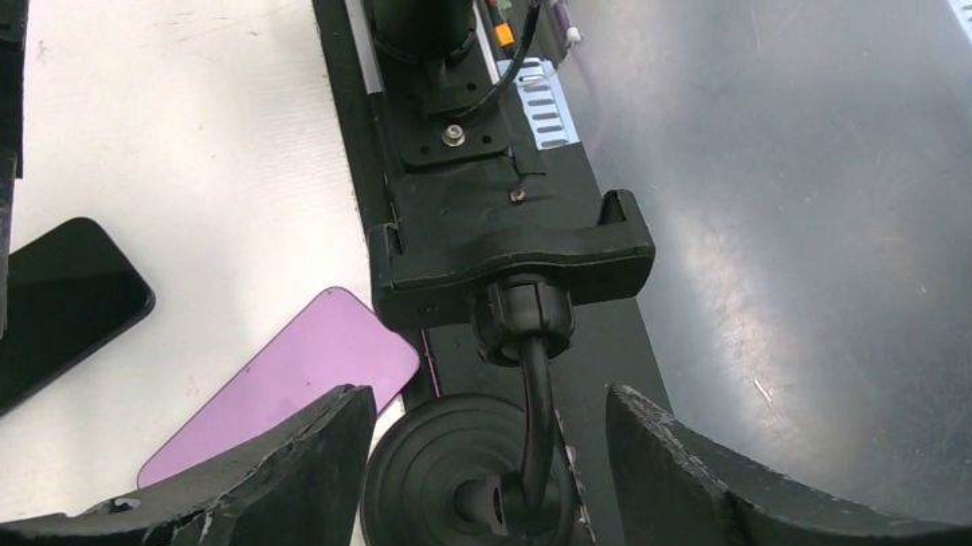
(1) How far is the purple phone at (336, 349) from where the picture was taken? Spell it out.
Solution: thirty-two centimetres
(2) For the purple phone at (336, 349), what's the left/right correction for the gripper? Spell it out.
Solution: left: eight centimetres
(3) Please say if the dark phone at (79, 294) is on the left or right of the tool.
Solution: left
